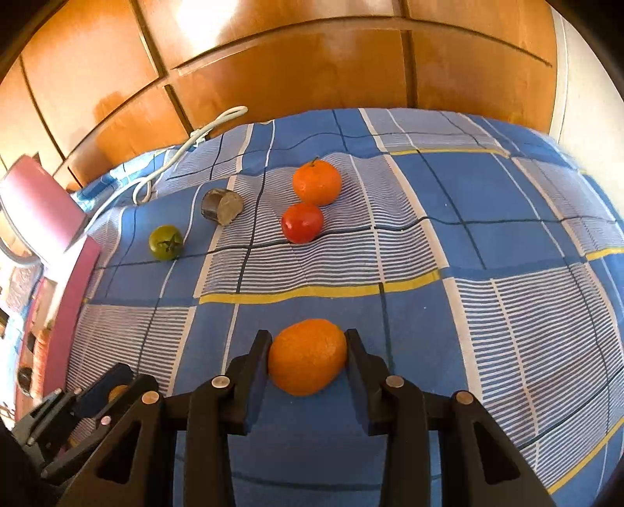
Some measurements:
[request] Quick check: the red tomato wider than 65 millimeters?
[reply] no
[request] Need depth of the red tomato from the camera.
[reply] Around 159 millimeters.
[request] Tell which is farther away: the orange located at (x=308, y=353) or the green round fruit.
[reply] Probably the green round fruit.
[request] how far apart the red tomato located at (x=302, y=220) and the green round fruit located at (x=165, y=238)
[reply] About 120 millimeters.
